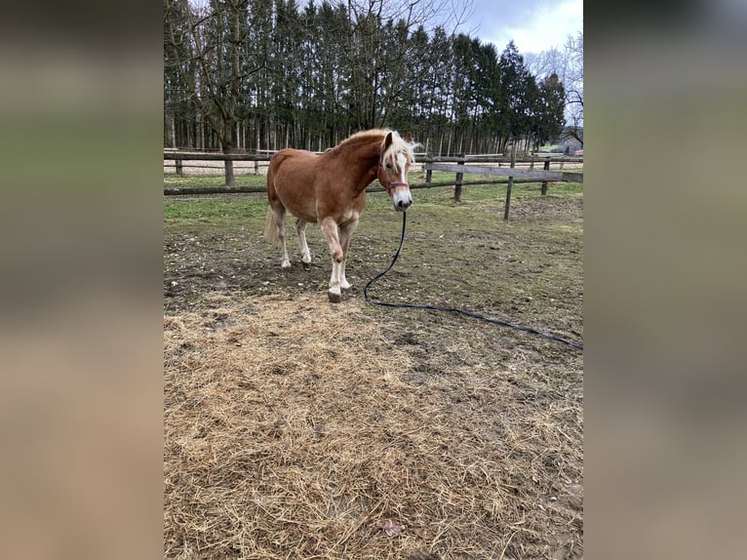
Estimate depth: the horse @ (334, 191). [m] Round it. Digits only. 4.1
